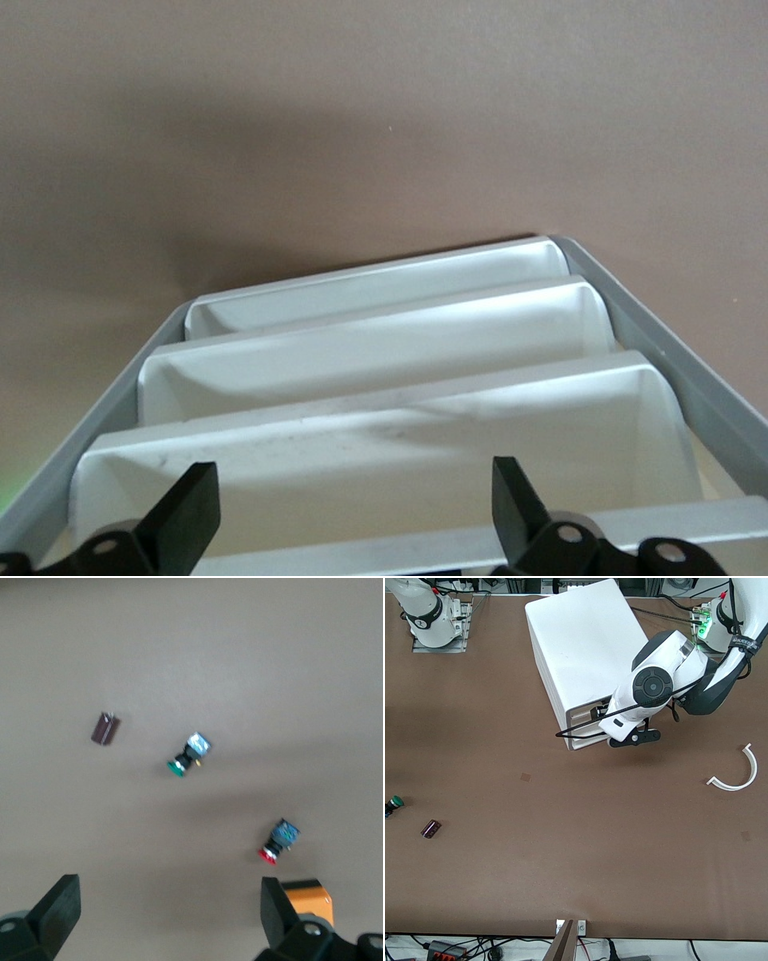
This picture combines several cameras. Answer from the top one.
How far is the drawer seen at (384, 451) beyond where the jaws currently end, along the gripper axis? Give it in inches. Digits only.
1.4
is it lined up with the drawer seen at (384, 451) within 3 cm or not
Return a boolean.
True
